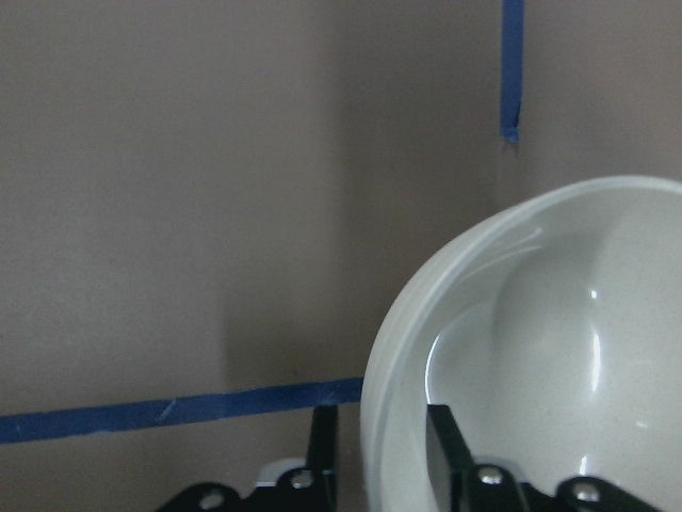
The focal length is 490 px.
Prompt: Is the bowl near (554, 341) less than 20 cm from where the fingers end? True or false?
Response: True.

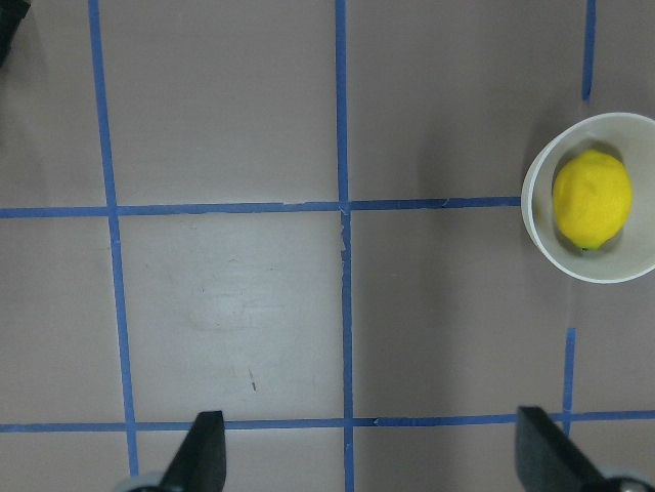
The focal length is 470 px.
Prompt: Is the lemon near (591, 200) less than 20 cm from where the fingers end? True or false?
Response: False.

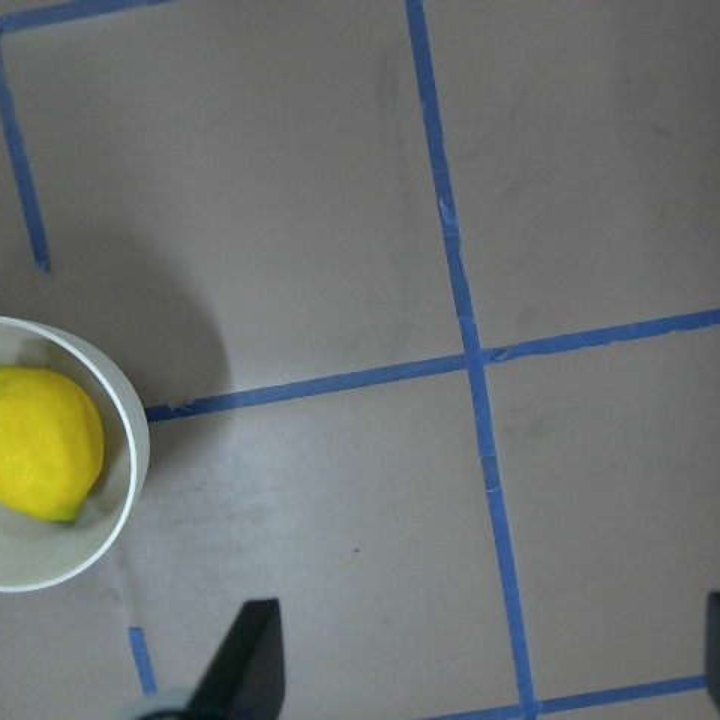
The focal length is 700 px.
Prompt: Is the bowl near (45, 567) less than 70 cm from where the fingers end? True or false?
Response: True.

